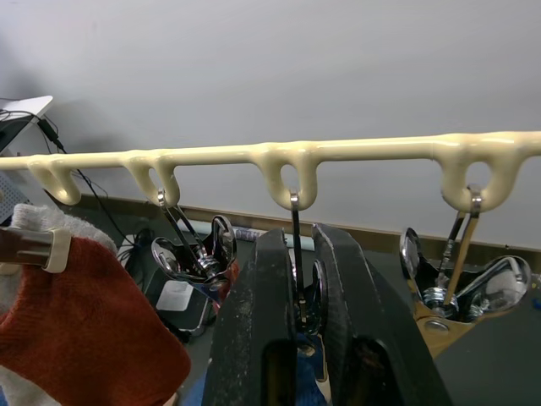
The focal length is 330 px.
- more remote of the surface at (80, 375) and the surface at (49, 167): surface at (80, 375)
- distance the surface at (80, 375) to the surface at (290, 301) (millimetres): 214
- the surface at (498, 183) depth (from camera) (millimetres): 119
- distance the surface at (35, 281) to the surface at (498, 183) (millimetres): 226
